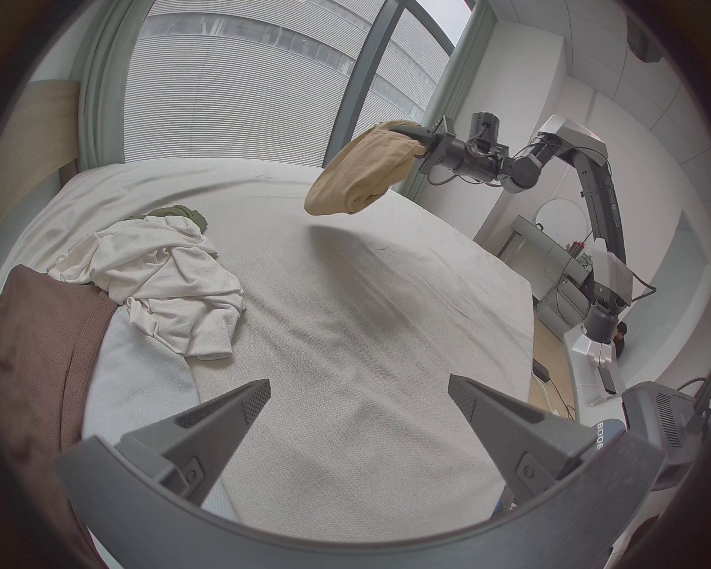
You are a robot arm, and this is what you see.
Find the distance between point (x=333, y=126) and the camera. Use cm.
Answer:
115.8
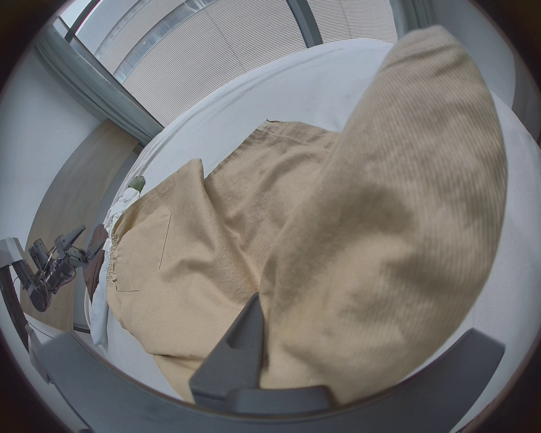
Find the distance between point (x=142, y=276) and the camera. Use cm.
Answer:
14.2
